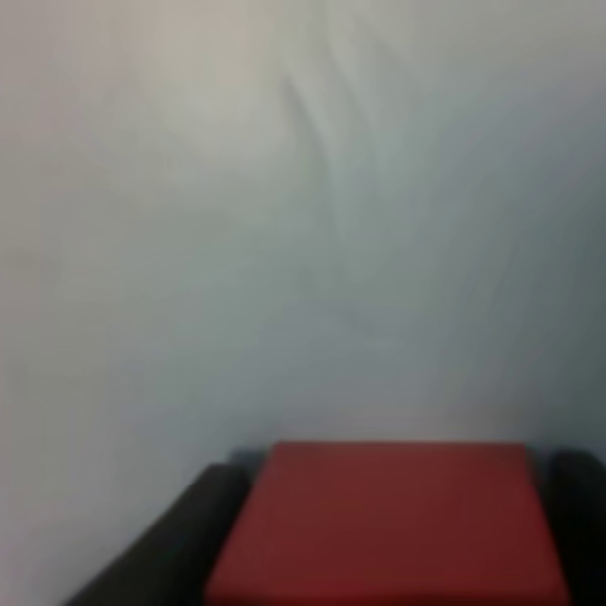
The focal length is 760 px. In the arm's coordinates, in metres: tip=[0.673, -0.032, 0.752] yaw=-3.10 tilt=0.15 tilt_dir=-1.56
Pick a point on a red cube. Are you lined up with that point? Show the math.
Red cube: pixel (389, 511)
Spot straight below the gripper: (390, 503)
Gap right in the picture ≈ -0.001 m
Gap up in the picture ≈ 0.006 m
Picture right, in the arm's axes = (cos(yaw), sin(yaw)) = (cos(-3.10), sin(-3.10)) = (-0.999, -0.042)
Picture up, in the arm's axes = (-sin(yaw), cos(yaw)) = (0.042, -0.999)
Move = gap right · picture right + gap up · picture up = -0.001 · (-0.999, -0.042) + 0.006 · (0.042, -0.999) = (0.001, -0.006) m
Goal = tip + move = (0.673, -0.032) + (0.001, -0.006) = (0.674, -0.038) m
Distance to move = √(0.001² + (-0.006)²) = 0.006 m
Lined up (within 0.02 m)? 0.006 < 0.02, so yes
